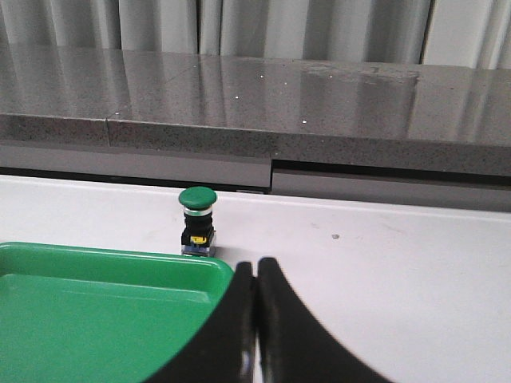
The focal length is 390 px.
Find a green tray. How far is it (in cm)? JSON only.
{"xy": [89, 314], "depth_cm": 34.6}
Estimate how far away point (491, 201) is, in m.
0.530
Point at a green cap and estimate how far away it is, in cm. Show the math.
Location: (197, 197)
Endpoints: (179, 197), (216, 197)
Span in the image = 216 - 179 = 37 px
Actual span ≈ 3.7 cm
Depth = focal length × actual span / span in the image = 390 × 3.7 / 37 = 39.0 cm
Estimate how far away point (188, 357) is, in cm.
6.8
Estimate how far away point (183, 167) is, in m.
0.564
